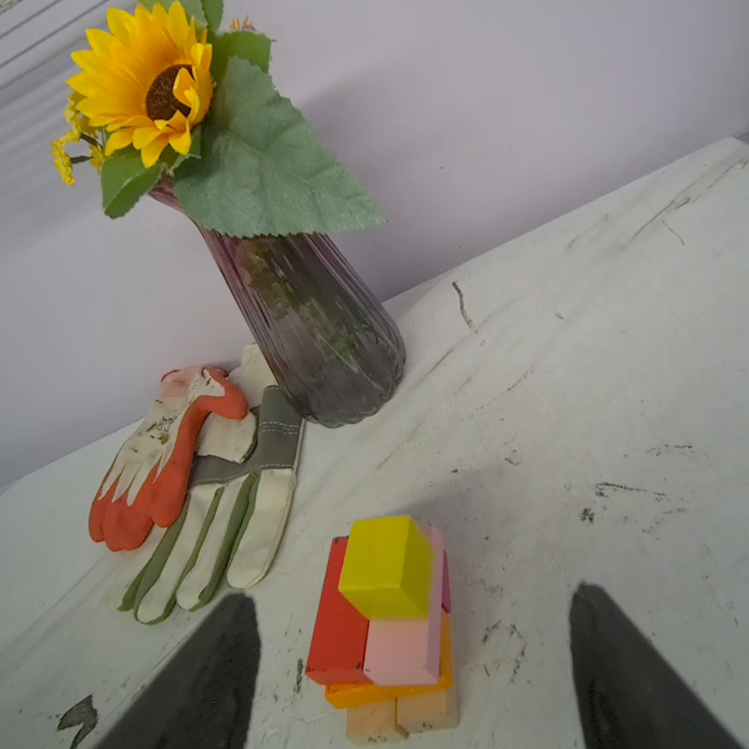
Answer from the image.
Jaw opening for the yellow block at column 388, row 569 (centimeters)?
3.9

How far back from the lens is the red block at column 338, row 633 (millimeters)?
228

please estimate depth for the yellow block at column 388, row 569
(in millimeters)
206

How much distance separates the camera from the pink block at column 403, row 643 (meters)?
0.213

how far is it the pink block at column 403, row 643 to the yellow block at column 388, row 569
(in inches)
1.3

